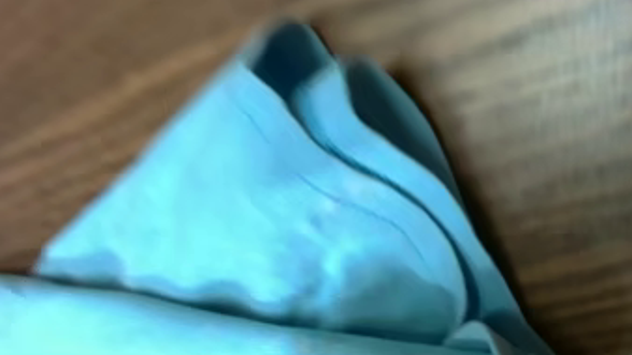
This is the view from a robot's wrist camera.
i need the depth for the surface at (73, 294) 20.6 centimeters.
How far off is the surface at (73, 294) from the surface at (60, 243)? 1.7 centimeters.
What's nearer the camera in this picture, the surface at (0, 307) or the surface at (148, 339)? The surface at (148, 339).
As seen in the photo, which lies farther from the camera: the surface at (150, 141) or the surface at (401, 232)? The surface at (150, 141).
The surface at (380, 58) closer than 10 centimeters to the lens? No.
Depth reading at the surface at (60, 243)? 20.9 centimeters.
